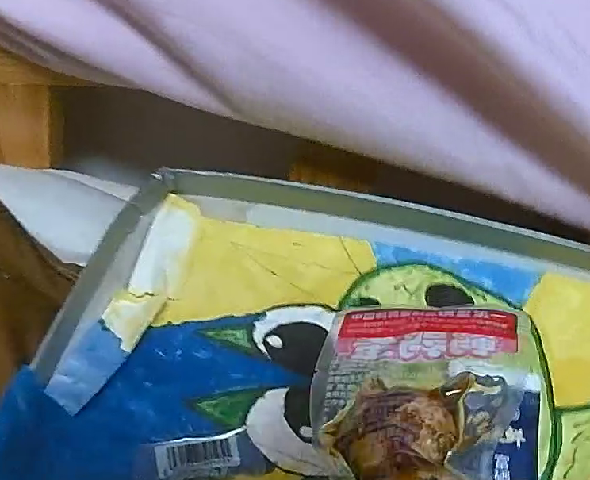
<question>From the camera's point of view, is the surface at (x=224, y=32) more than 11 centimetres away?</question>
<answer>Yes</answer>
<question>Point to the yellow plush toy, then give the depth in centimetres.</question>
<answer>I can't spot any yellow plush toy.</answer>
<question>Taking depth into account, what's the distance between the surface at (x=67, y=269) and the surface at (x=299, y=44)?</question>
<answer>~15.0 centimetres</answer>
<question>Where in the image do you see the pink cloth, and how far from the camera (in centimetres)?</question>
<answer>(x=494, y=0), 22.6 centimetres</answer>
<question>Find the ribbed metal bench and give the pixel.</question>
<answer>No ribbed metal bench in view, so I can't say.</answer>
